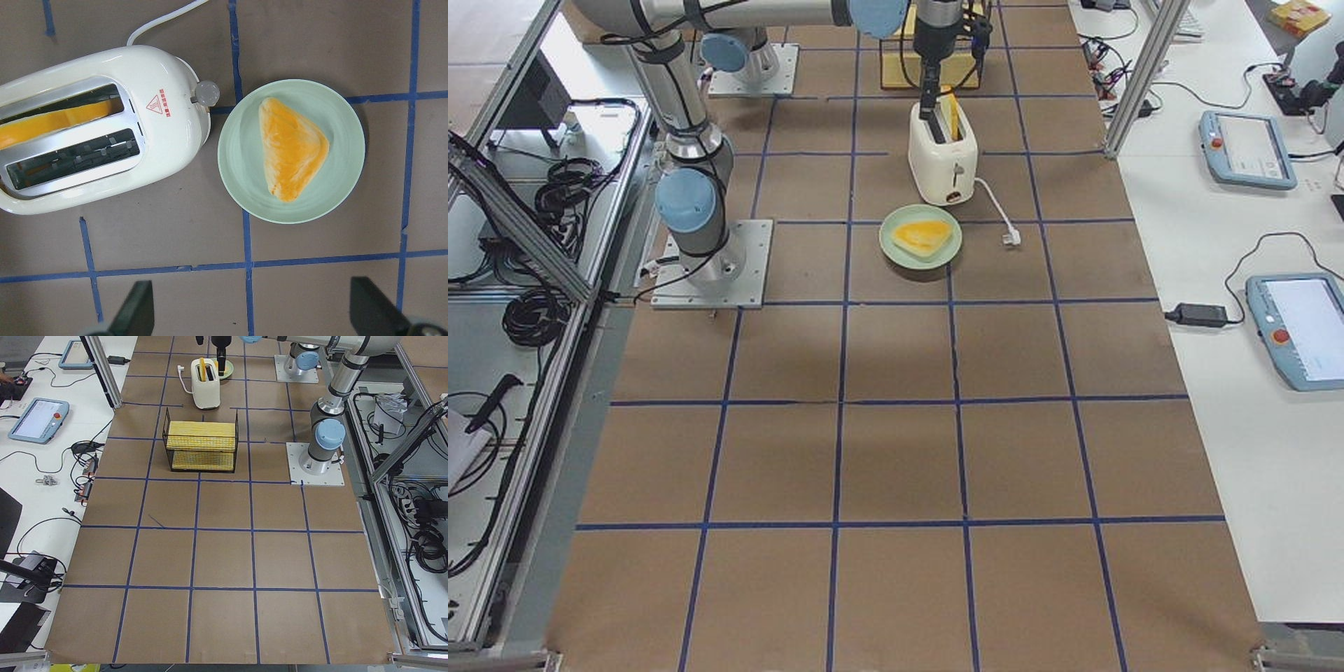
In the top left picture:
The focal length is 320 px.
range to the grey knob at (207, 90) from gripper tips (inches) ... 8.0
